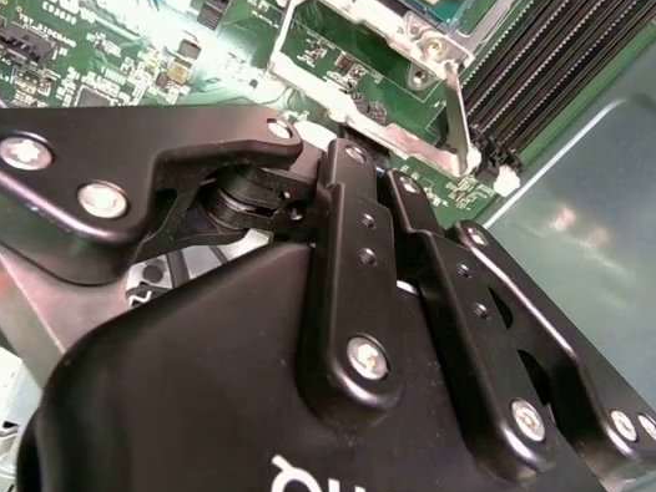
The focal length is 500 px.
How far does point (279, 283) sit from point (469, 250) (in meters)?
0.049

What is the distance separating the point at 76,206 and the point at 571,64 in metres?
0.176

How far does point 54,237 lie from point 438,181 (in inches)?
6.64

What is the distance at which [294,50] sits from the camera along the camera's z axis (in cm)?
17.3

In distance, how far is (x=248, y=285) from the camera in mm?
80

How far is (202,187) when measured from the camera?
0.378 ft

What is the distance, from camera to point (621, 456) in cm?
8.9

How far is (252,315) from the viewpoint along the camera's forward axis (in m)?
0.075

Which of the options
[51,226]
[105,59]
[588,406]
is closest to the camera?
[51,226]

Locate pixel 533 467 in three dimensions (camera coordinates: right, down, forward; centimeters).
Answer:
(2.9, 3.1, 7.1)

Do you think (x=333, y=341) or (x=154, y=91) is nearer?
(x=333, y=341)

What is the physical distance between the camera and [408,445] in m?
0.071

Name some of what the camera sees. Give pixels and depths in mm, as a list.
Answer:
- thin metal locking lever (455, 116): 178 mm
- cpu cover (314, 21): 167 mm

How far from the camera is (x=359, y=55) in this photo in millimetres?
175

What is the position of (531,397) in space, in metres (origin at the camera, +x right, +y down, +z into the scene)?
(0.033, 0.024, 0.081)

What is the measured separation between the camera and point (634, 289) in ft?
0.488

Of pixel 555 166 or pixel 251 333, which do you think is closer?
pixel 251 333

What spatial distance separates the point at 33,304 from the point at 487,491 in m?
0.069
